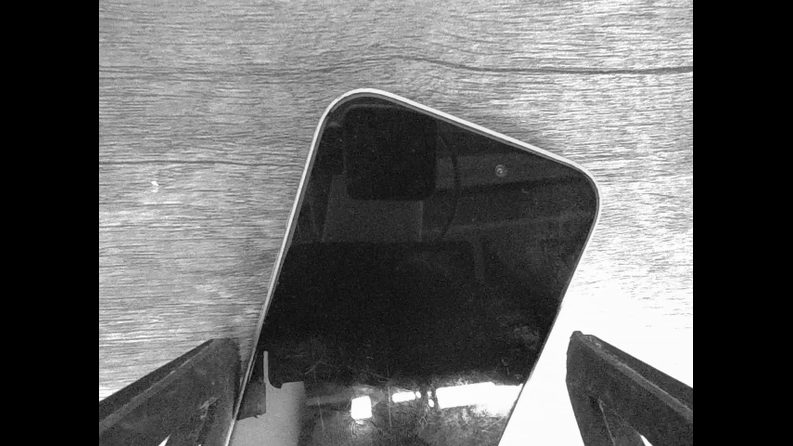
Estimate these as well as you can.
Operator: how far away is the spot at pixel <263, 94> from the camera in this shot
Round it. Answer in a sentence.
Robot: From where the picture was taken, the spot at pixel <263, 94> is about 0.09 meters away.
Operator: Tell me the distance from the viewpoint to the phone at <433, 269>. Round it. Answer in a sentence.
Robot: The phone at <433, 269> lies at roughly 0.09 meters from the camera.
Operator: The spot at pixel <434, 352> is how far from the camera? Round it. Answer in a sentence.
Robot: The depth at the spot at pixel <434, 352> is 0.10 meters.
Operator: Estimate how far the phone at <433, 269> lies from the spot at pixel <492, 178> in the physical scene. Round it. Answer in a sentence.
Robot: Measured in 3D, the distance from the spot at pixel <492, 178> to the phone at <433, 269> is 0.03 meters.
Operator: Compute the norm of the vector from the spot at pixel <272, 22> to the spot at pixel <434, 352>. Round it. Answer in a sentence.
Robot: The segment joining the spot at pixel <272, 22> and the spot at pixel <434, 352> has a length of 0.09 meters.
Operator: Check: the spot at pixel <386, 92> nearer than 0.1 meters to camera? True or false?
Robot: true
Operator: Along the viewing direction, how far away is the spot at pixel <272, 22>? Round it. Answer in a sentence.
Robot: The distance between the lens and the spot at pixel <272, 22> is 0.08 meters.
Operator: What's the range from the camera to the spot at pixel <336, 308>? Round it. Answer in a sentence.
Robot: Along the camera's viewing axis, the spot at pixel <336, 308> is 0.09 meters out.
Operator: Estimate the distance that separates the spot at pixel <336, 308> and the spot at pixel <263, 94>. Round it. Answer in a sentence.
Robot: The actual distance between the spot at pixel <336, 308> and the spot at pixel <263, 94> is close to 0.05 meters.
